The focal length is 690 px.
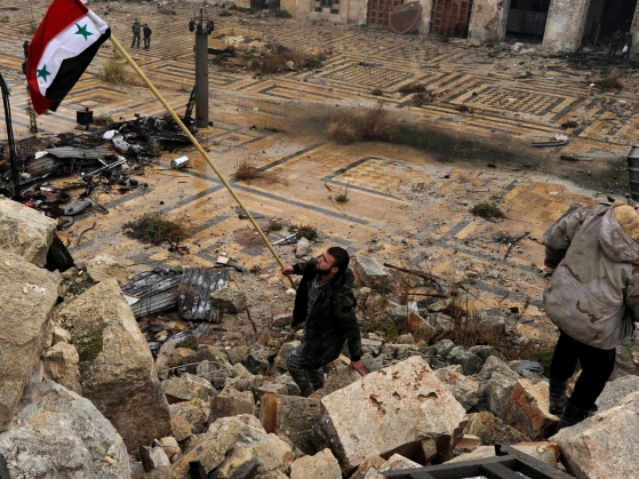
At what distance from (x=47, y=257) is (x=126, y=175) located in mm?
6006

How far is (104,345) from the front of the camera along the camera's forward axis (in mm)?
3654

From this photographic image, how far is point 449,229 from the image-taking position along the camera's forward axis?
9821 millimetres

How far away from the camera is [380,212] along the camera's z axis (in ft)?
33.5

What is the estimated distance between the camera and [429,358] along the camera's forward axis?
20.3 ft

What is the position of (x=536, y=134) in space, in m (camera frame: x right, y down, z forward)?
(4.25, -2.08, 14.05)

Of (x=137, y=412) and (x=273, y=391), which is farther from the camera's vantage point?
(x=273, y=391)

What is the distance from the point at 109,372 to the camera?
140 inches

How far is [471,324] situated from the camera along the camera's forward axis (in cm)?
717

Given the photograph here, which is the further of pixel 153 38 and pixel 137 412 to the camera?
pixel 153 38

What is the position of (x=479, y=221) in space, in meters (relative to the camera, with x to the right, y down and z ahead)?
(2.26, -0.27, 10.12)

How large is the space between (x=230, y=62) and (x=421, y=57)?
5.62 m

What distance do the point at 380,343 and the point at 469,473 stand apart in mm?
3204

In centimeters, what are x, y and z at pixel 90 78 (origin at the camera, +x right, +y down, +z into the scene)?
(-553, -391, 1607)

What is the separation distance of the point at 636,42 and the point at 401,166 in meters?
11.5

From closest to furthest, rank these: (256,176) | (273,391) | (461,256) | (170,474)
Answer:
(170,474) < (273,391) < (461,256) < (256,176)

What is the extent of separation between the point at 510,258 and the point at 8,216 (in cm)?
657

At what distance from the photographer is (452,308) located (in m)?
7.50

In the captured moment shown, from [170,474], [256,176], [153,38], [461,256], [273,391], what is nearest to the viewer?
[170,474]

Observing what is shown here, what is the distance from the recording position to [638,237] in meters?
4.03

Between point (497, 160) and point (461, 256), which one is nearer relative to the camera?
point (461, 256)

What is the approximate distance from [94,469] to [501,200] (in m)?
8.92

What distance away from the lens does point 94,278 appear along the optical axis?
5879 millimetres
